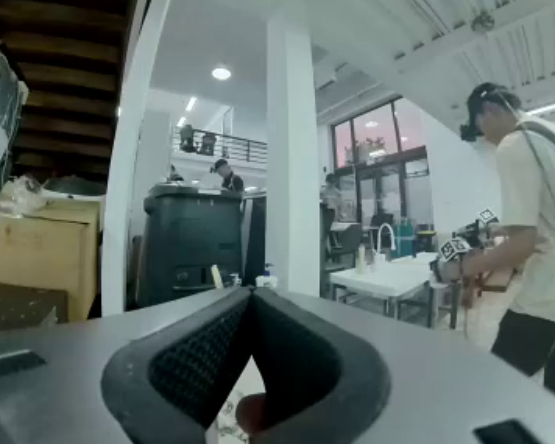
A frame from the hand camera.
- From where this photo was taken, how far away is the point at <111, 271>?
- 3.1 ft
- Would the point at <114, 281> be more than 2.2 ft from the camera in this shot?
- yes
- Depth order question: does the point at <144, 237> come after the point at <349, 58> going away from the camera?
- no
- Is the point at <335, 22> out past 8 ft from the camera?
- no
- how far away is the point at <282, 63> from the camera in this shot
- 4.1 ft
